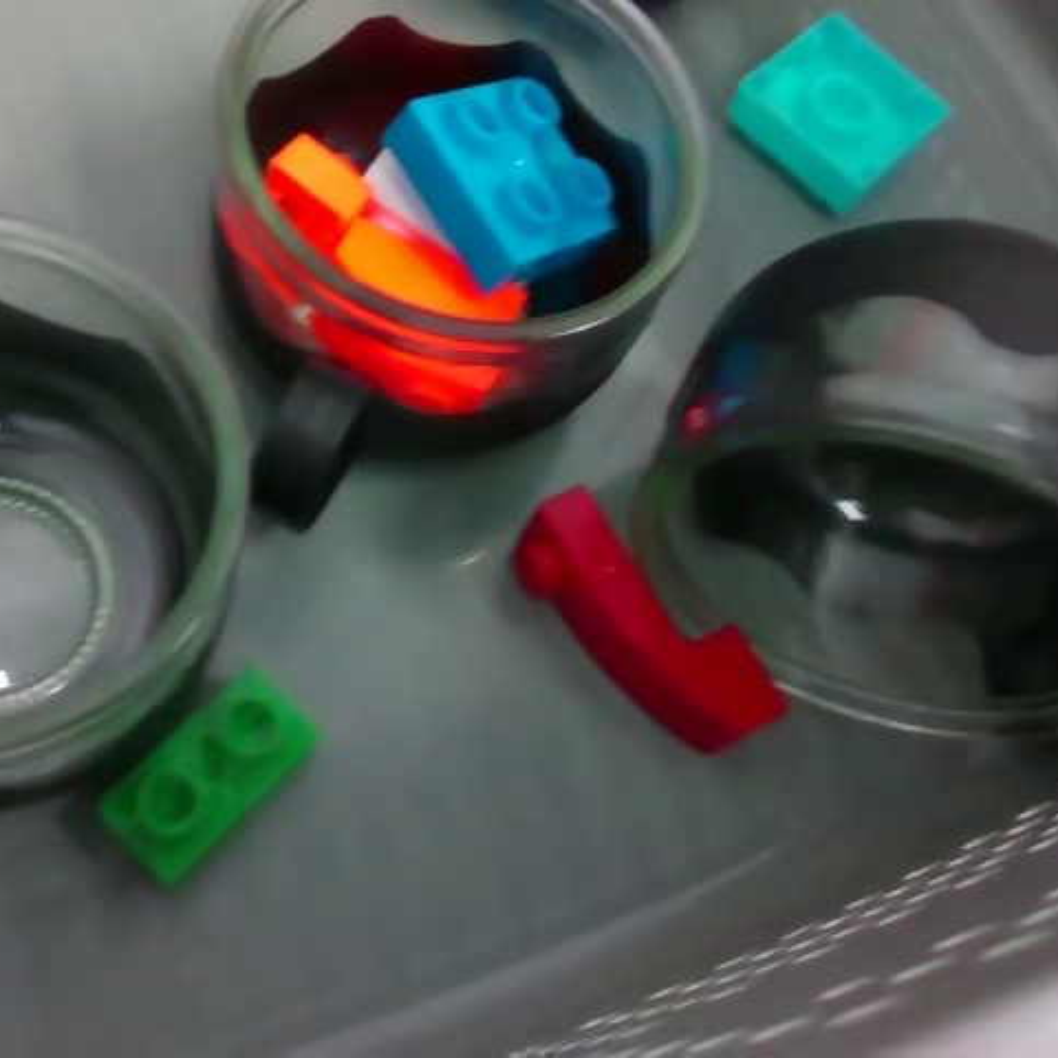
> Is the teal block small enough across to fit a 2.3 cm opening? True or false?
false
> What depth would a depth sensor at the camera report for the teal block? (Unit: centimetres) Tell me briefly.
It's about 27.2 cm away.
